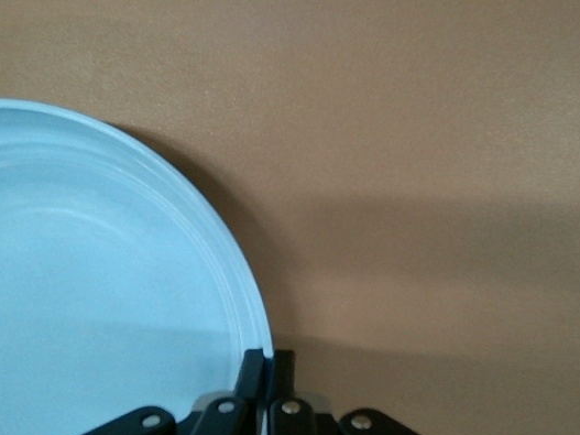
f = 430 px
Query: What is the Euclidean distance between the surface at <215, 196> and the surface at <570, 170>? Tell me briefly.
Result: Approximately 13.8 cm.
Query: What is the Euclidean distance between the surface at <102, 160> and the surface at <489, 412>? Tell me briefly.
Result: Approximately 18.4 cm.
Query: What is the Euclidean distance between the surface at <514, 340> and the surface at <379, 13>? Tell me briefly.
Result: Approximately 13.9 cm.
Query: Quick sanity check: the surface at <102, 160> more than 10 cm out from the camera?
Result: Yes
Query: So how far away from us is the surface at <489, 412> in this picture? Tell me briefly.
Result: Approximately 17.2 cm.
